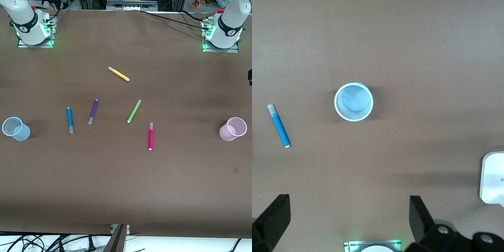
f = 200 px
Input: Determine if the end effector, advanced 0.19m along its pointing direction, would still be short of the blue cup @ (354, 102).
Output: yes
